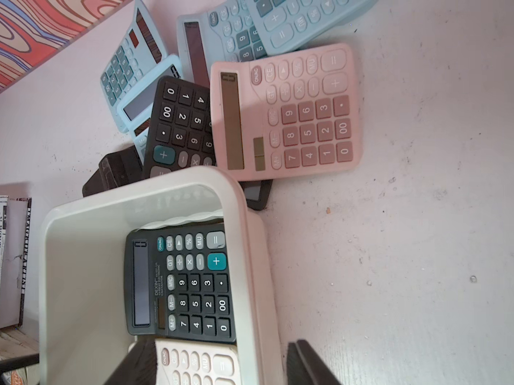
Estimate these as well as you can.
Q1. Looking from the camera, should the label 'the pink calculator seen at [285, 101] is on the right of the blue calculator seen at [140, 53]' be rejected?
A1. no

Q2. If a visual-servo error is the black calculator seen at [176, 264]'s pixel position minus the pink calculator seen at [285, 101]'s, does the x part of that error point left or right?
A2. left

